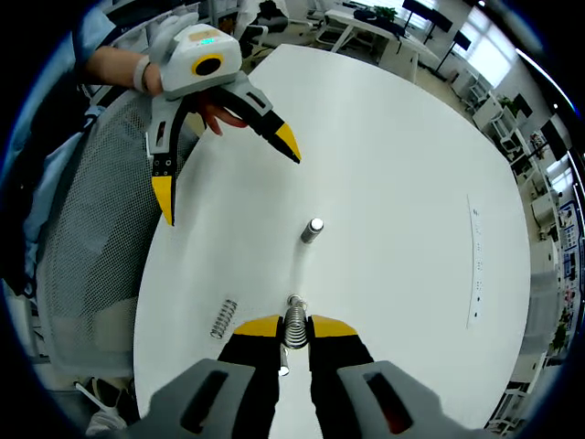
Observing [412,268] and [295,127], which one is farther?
[295,127]

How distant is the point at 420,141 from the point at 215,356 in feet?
1.828

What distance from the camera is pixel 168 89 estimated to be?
11.0 cm

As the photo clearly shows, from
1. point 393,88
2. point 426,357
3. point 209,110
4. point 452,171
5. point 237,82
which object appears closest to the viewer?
point 237,82

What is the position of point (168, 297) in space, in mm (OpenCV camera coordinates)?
(-173, 96, 207)

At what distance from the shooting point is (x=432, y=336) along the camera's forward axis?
22.5 cm

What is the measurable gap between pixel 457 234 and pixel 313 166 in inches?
12.36

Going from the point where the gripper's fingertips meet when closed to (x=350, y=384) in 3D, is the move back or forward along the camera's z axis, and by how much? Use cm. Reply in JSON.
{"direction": "back", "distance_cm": 8.0}

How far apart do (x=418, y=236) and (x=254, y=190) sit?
0.268 meters

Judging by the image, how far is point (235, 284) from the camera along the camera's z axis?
22.6 centimetres

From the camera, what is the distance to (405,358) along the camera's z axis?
0.212 m

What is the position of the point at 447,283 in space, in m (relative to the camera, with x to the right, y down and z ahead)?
(0.268, 0.100, 0.255)

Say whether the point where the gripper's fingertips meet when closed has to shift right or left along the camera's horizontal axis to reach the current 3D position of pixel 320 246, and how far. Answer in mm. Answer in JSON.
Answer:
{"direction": "right", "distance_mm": 27}

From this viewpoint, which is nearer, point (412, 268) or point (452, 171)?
point (412, 268)

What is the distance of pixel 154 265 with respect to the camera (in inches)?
8.53

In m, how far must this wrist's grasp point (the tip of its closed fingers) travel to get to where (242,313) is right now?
0.124

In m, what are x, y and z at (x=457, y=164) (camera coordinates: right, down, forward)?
(0.415, -0.161, 0.350)

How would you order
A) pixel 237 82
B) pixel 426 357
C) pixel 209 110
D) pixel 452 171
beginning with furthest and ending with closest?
pixel 452 171, pixel 426 357, pixel 209 110, pixel 237 82

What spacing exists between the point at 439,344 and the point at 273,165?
1.368 feet

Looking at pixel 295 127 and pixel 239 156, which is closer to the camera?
pixel 239 156

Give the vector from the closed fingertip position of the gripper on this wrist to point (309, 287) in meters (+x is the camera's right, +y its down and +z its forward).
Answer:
(0.012, 0.015, 0.109)

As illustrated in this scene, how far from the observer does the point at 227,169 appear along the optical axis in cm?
27.0

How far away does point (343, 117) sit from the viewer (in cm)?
33.1

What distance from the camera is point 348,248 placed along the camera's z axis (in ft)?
0.836

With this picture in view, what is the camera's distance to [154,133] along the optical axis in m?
0.133

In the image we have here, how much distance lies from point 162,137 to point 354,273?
0.277 metres

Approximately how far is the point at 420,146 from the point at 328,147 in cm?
22.9
